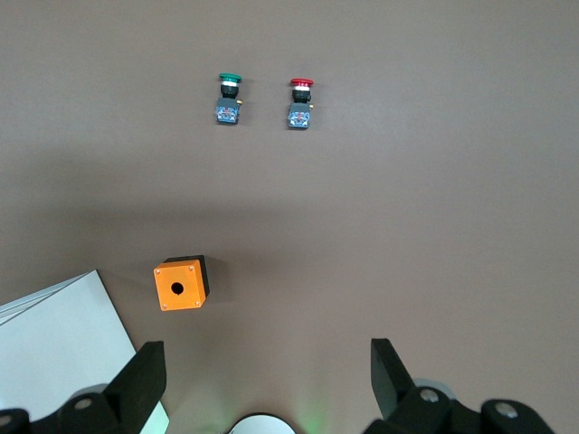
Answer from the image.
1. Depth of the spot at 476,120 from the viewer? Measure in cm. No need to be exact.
59 cm
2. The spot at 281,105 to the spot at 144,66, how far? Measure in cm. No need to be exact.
24 cm
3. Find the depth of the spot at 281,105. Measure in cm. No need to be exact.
60 cm
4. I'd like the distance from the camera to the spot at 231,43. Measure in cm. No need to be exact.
58 cm
